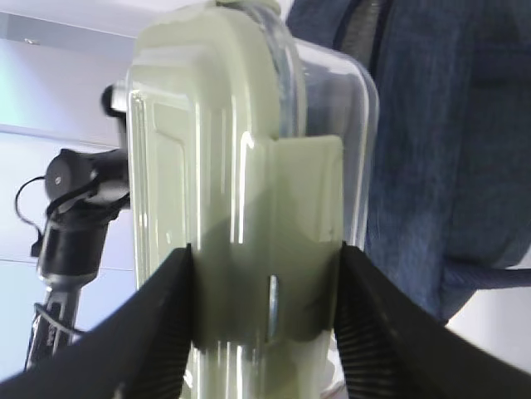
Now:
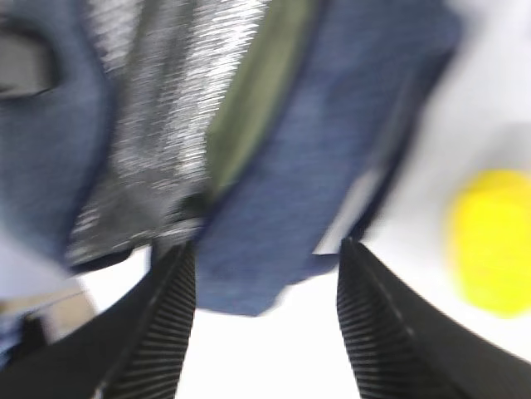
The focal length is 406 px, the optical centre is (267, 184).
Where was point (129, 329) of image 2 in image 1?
on the gripper
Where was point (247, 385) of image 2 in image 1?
out of view
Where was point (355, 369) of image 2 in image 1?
on the gripper
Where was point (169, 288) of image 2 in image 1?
on the gripper
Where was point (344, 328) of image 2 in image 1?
on the gripper
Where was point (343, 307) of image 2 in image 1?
on the gripper
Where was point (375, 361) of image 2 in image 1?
on the gripper
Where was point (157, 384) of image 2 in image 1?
on the gripper
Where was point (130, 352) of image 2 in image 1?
on the gripper
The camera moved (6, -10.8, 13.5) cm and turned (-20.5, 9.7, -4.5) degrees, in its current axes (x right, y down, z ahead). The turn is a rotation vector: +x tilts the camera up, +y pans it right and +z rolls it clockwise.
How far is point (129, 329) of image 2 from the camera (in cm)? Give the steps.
In image 1: it moves with the camera, so can't triangulate
Depth ≈ 7.5 cm
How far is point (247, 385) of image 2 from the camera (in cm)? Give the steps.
In image 1: out of view, so can't triangulate
Depth ≈ 48.2 cm
